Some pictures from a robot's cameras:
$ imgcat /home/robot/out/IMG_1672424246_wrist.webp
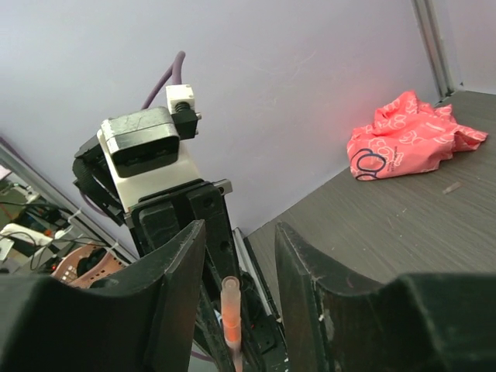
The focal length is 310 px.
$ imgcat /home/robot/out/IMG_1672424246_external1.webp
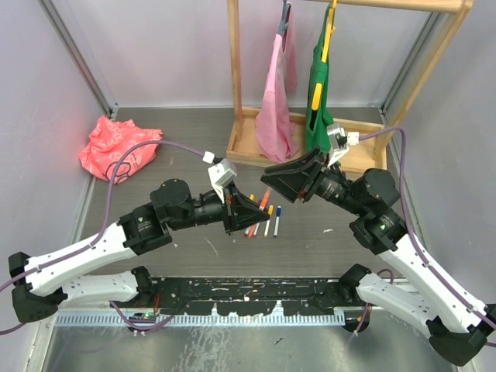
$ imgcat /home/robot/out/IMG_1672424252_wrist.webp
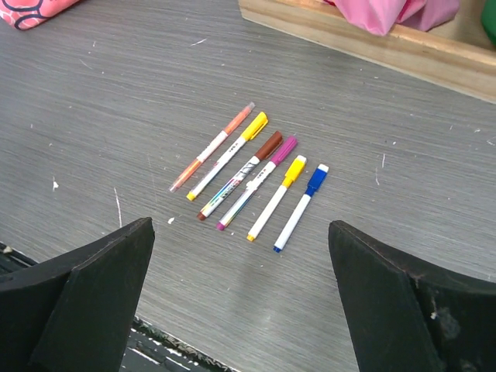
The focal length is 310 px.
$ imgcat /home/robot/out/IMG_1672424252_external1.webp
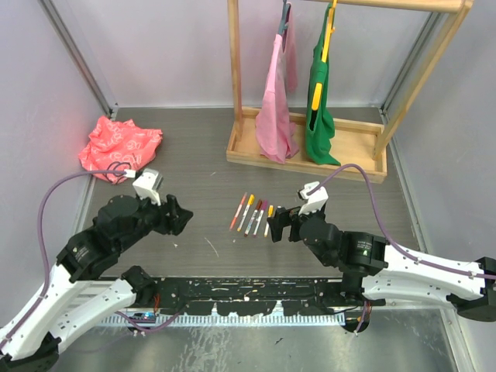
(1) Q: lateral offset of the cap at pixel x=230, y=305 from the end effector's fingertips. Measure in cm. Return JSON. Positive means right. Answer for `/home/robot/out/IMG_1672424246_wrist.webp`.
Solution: {"right_cm": -0.5}
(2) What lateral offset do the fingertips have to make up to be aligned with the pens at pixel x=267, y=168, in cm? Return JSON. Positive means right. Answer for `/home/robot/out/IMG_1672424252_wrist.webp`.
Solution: {"right_cm": 3.0}
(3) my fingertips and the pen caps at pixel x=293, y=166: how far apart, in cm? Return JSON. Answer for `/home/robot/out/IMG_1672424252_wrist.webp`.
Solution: {"estimate_cm": 21.1}
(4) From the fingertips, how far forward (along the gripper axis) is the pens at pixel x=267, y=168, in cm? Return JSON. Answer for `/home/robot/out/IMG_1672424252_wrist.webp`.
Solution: {"estimate_cm": 16.5}
